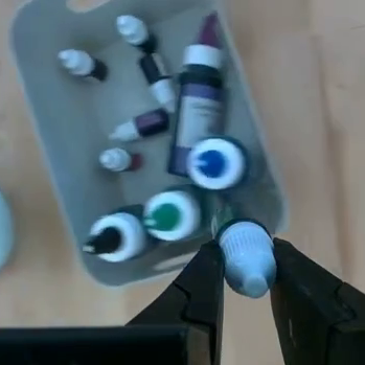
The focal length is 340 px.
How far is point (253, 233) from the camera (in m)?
0.099
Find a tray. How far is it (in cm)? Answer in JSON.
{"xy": [52, 99], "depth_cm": 23.8}
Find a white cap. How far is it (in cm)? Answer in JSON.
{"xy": [248, 249], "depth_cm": 9.2}
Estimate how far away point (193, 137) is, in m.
0.245
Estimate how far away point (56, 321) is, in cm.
31.7
